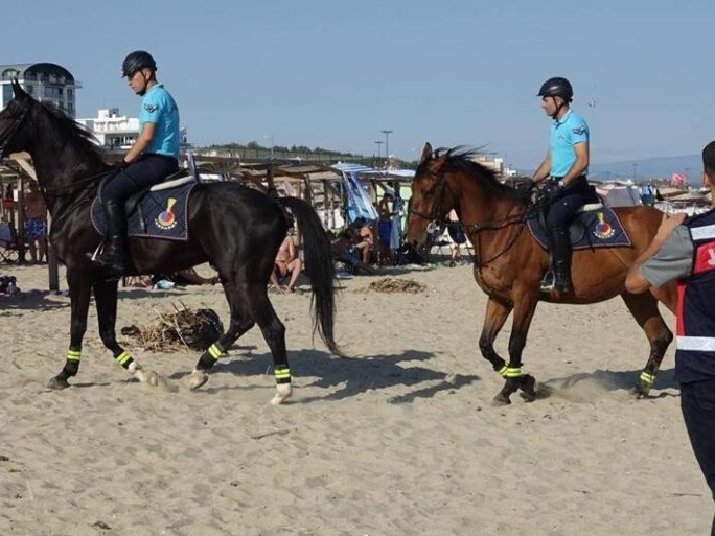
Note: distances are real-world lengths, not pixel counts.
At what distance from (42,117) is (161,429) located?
3.49m

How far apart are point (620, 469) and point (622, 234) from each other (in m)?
2.86

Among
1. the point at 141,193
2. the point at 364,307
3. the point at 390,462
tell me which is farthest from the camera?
the point at 364,307

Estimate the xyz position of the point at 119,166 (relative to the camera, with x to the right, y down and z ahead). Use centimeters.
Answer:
(-210, -90, 985)

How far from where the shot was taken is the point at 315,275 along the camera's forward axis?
32.2 feet

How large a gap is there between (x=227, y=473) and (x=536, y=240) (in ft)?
13.1

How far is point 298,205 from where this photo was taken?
982 cm

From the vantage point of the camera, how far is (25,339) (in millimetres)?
13132

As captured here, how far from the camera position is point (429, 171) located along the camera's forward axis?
9.88 metres

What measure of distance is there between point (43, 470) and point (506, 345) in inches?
306

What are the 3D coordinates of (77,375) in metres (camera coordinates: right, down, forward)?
(-2.63, 1.01, 10.47)

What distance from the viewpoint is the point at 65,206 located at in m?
10.1

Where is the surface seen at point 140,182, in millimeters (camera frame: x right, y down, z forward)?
(-1895, -749, 9731)

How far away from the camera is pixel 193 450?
7746 mm

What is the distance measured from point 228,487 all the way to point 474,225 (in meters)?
4.03

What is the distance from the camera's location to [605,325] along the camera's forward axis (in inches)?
646

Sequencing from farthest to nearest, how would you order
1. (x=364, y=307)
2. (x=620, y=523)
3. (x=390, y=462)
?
1. (x=364, y=307)
2. (x=390, y=462)
3. (x=620, y=523)

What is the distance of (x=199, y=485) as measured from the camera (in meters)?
6.86

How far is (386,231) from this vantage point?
28025mm

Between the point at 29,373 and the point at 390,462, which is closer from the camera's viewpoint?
the point at 390,462

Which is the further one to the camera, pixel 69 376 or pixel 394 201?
pixel 394 201

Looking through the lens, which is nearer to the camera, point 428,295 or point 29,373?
point 29,373

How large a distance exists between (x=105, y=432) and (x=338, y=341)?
598 centimetres
